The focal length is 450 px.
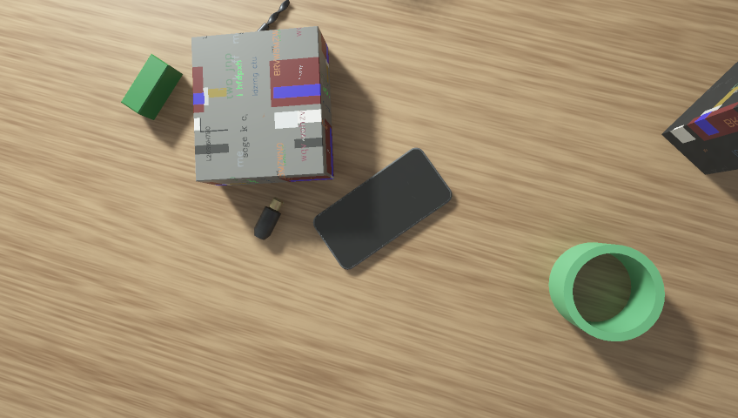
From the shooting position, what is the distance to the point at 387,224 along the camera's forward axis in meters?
0.494

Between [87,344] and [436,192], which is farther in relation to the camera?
[87,344]

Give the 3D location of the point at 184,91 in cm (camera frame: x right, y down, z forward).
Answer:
(-21.8, -13.8, 53.0)

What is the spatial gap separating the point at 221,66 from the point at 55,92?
9.54 inches

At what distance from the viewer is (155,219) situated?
1.734ft

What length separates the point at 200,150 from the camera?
0.464 m

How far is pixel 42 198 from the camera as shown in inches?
21.39

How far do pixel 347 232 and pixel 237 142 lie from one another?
0.493 feet

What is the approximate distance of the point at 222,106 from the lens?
46.4 cm

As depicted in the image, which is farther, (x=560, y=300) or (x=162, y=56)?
(x=162, y=56)

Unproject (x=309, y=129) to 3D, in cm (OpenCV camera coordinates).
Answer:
(-6.0, -8.0, 45.4)

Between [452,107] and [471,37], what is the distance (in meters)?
0.081

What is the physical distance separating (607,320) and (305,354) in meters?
0.328

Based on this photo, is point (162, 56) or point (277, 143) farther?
point (162, 56)

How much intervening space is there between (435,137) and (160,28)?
0.351m

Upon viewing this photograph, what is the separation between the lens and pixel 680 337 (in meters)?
0.469

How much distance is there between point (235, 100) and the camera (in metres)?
0.463

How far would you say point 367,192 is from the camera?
0.497 m

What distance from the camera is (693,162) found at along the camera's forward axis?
470 mm

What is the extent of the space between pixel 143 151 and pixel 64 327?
0.755 feet

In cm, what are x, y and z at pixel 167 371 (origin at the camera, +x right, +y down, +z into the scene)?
(-23.3, 18.8, 52.1)
